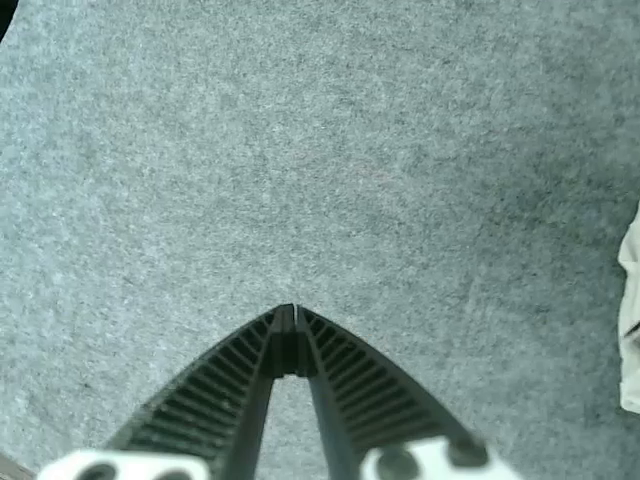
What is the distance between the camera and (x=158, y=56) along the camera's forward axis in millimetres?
314

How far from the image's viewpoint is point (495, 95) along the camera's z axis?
0.888 ft

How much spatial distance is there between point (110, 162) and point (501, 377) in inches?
11.56

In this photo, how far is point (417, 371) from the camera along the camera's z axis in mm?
276

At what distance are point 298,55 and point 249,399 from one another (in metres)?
0.253

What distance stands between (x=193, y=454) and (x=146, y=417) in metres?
0.015

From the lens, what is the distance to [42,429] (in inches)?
12.80

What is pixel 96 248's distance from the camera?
32.1 cm

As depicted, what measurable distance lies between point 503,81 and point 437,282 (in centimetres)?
12.6

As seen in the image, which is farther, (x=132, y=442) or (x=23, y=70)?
(x=23, y=70)

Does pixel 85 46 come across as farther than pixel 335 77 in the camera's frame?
Yes

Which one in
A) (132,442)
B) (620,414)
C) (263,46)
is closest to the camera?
(132,442)

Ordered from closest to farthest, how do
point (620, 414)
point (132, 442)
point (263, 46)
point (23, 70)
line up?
point (132, 442)
point (620, 414)
point (263, 46)
point (23, 70)

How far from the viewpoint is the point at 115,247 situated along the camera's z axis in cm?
31.9

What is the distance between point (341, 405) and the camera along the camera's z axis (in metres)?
0.091

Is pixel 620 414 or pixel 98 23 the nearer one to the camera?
pixel 620 414

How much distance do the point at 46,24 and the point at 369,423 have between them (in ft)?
1.244

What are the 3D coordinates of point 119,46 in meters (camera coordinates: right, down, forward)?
(-0.140, -0.137, 0.320)

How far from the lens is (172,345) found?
30.9 centimetres

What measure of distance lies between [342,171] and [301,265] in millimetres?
66

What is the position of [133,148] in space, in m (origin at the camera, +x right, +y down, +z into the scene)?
(-0.129, -0.064, 0.317)

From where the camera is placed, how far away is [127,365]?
0.314 metres

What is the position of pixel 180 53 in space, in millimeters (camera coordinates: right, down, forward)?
(-94, -128, 311)
